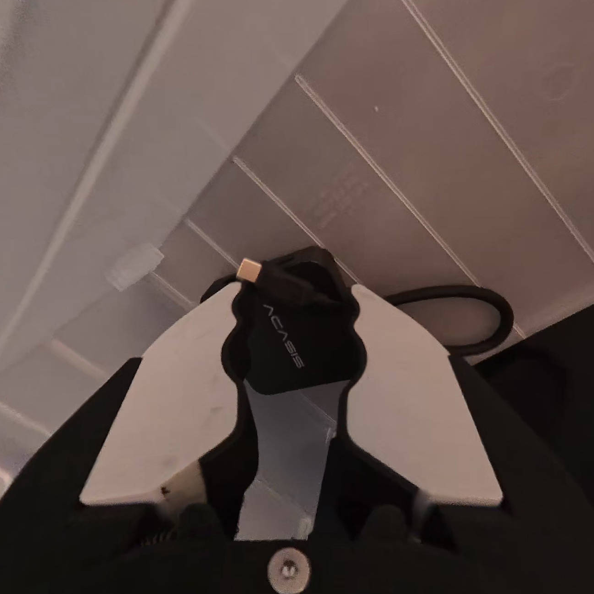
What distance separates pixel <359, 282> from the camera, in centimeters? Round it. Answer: roughly 15 centimeters
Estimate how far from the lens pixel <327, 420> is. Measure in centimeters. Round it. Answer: roughly 20 centimeters
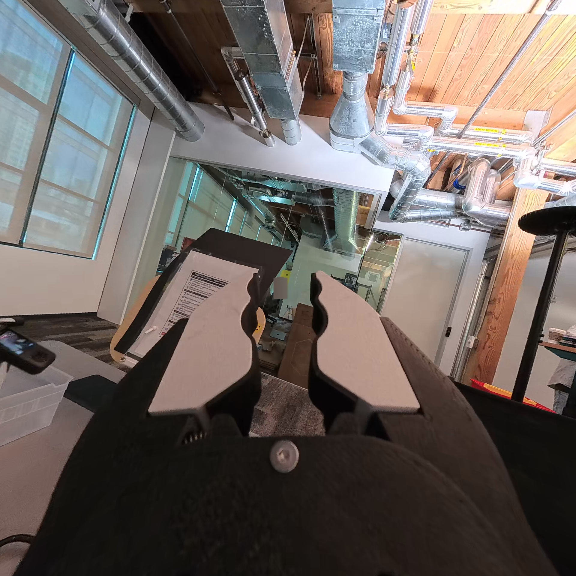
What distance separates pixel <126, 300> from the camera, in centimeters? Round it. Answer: roughly 319 centimeters
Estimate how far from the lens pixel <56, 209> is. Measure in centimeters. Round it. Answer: roughly 262 centimeters
